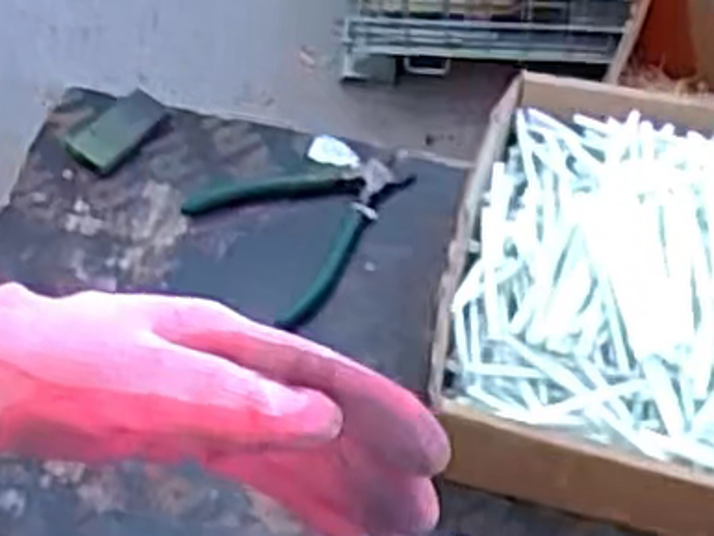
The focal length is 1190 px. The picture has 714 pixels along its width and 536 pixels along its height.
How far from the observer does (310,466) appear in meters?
0.39

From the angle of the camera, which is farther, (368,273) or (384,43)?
(384,43)

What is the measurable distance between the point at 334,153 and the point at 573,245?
0.22 m

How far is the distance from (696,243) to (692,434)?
0.342 ft

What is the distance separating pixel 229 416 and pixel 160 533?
0.35 m

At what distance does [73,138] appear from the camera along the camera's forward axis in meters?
0.81

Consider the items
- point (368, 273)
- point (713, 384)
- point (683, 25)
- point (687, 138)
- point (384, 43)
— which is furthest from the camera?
point (384, 43)

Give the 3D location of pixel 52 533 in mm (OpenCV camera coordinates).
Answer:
(-169, 147, 665)

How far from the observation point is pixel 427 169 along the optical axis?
798mm

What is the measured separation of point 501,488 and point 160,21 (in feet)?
4.28

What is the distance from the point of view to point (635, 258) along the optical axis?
2.102 ft

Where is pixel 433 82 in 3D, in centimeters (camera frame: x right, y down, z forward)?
(10.0, -24.4, 156.4)

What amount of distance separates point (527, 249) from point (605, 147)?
92mm

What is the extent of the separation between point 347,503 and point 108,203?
0.46 metres

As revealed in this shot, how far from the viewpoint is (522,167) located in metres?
0.73

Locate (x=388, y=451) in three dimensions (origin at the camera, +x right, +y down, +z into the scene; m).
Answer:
(0.010, 0.057, 0.373)

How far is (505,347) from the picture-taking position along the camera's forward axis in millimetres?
642

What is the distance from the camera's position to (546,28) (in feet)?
4.65

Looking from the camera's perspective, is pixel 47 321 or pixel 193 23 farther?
pixel 193 23

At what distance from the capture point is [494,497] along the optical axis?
2.208 ft

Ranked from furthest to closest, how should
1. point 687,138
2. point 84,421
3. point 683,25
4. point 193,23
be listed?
point 193,23 > point 683,25 > point 687,138 > point 84,421

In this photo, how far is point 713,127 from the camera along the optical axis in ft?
2.29
